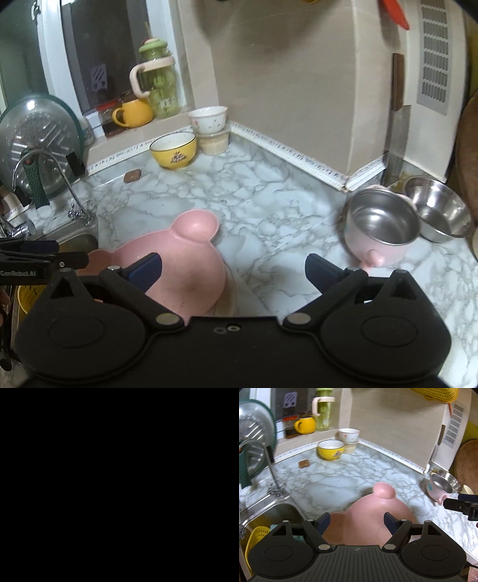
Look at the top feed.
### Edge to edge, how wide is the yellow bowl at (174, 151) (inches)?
4.8 inches

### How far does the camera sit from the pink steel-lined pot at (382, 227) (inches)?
12.3 inches

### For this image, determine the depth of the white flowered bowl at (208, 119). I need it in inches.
21.9 inches

